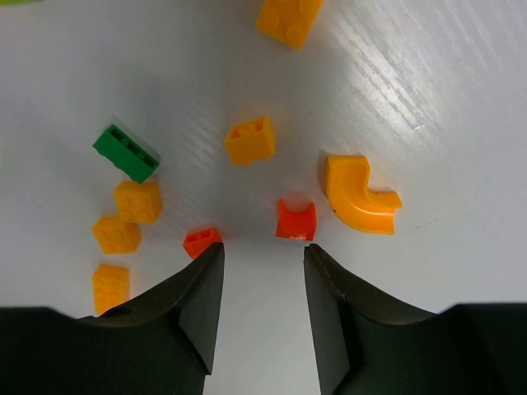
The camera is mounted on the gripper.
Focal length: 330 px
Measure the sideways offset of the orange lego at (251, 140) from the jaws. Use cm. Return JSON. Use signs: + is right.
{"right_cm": -0.3}
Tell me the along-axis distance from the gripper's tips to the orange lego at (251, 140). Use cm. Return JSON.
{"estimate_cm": 0.9}
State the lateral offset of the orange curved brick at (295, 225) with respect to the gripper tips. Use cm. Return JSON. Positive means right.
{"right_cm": 1.4}
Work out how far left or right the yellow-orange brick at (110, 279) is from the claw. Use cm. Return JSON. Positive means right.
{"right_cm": -8.1}
